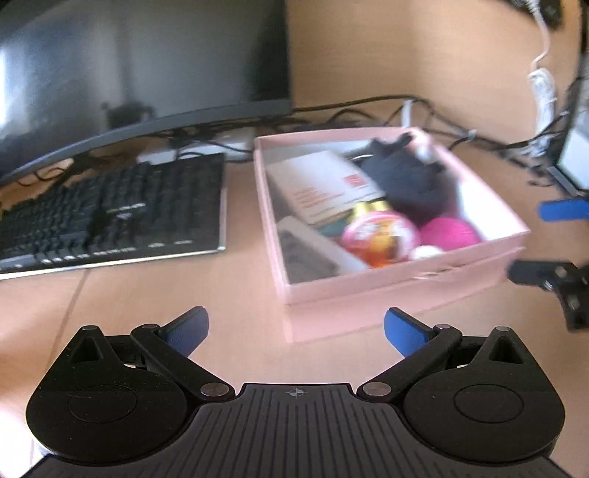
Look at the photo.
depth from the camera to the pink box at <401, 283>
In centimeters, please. Around 16.3 cm.
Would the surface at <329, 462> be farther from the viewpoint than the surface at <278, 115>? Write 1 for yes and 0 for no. 0
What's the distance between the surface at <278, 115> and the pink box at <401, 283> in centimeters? ~21.3 cm
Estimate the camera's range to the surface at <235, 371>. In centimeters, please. Approximately 17.7 cm.
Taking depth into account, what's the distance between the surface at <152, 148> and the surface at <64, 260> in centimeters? It comes to 22.4 cm.
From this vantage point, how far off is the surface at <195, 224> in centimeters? Roughly 24.2 cm.
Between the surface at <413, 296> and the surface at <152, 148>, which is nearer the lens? The surface at <413, 296>, by the look of it.
